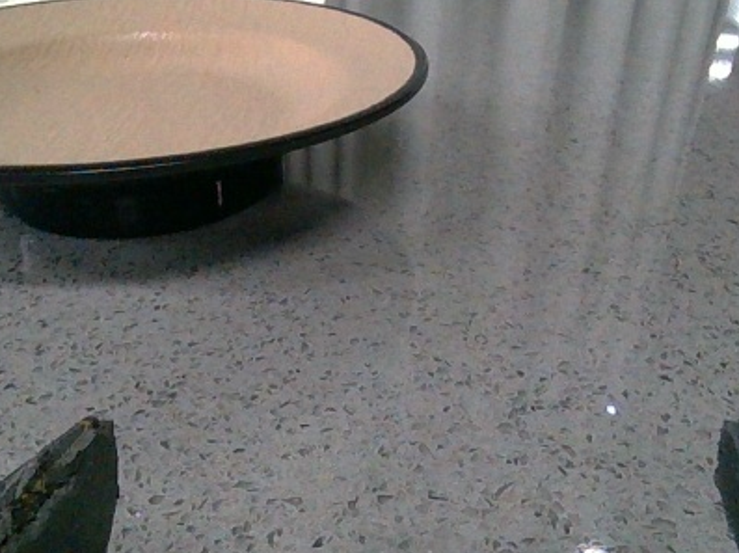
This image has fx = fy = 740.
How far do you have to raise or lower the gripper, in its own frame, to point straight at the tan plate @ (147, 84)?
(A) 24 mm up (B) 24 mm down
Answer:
(B)
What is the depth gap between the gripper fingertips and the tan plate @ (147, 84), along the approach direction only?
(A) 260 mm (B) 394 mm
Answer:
(A)
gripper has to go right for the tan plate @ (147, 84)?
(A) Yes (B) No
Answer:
(B)
